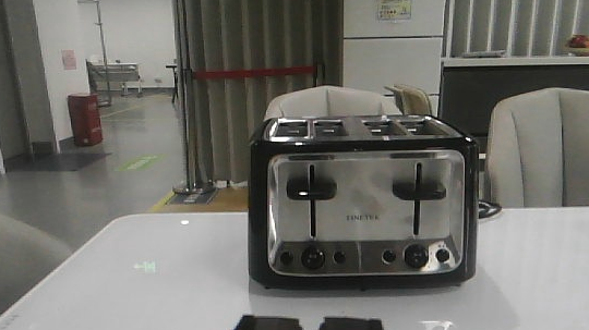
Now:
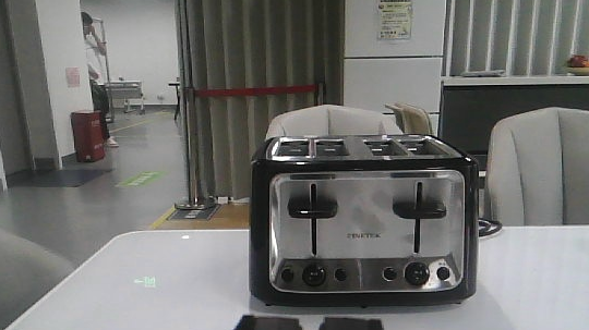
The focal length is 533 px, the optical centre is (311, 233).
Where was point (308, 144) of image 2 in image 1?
[306, 125]
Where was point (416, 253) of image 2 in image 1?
[415, 235]
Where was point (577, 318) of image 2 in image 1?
[577, 300]
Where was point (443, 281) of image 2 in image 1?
[442, 263]
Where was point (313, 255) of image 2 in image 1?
[312, 237]
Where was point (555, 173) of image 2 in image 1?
[556, 155]
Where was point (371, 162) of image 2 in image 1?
[370, 143]
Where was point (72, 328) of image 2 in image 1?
[71, 312]
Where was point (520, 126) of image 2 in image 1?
[521, 107]
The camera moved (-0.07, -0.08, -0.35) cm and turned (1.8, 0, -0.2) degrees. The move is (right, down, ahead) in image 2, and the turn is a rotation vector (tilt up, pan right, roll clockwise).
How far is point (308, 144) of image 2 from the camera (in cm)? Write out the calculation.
Match in image 1: (306, 125)
Lens distortion: small
With the camera's turn undone = (306, 125) rotated by (-1.8, 0, 0.2) degrees = (306, 142)
Shift in x = 306 − 308 = -2 px, too small to triangulate
Depth by eye ≈ 70.2 cm
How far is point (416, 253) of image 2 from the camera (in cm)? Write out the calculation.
Match in image 1: (415, 235)
Lens distortion: small
With the camera's turn undone = (415, 235) rotated by (-1.8, 0, 0.2) degrees = (415, 252)
Shift in x = 415 − 416 = -1 px, too small to triangulate
Depth by eye ≈ 59.5 cm
